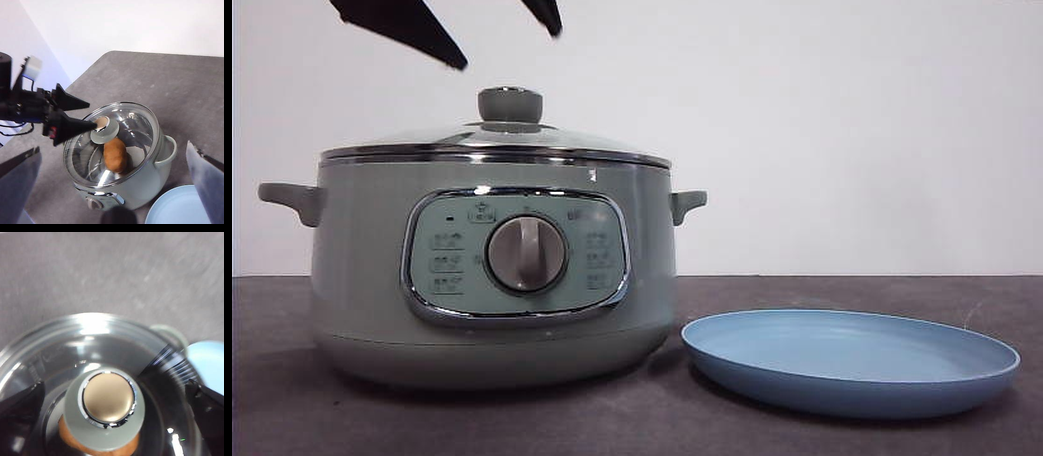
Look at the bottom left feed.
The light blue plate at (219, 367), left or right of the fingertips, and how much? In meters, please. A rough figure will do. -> 0.20 m right, more or less.
